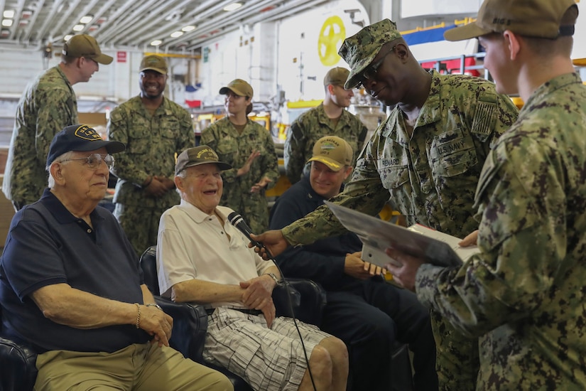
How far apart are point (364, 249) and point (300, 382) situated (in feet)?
3.03

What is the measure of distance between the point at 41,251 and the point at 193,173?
0.97m

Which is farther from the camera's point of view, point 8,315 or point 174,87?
point 174,87

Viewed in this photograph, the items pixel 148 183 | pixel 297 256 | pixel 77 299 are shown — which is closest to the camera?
pixel 77 299

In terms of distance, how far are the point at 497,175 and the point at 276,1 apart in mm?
13764

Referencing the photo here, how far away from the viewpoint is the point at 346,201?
2.29 m

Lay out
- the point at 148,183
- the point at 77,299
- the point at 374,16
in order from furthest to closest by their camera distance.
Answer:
the point at 374,16 → the point at 148,183 → the point at 77,299

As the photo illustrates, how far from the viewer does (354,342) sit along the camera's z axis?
9.46ft

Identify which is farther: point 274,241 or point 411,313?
point 411,313

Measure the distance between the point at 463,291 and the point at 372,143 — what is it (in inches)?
44.3

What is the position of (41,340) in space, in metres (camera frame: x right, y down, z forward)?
(-0.86, 0.50, 2.06)

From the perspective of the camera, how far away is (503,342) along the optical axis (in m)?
1.32

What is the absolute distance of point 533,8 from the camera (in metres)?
1.22

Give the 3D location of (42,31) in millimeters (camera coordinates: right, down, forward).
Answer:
(-8056, -5261, 19219)

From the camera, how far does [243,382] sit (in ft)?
7.92

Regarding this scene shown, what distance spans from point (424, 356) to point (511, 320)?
193cm

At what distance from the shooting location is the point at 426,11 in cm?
979

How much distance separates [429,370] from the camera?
3025 mm

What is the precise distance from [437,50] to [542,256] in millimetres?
8117

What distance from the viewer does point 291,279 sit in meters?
2.93

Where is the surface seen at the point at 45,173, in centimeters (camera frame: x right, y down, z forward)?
(-164, -15, 395)

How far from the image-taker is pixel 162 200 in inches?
165

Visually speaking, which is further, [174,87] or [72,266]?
[174,87]
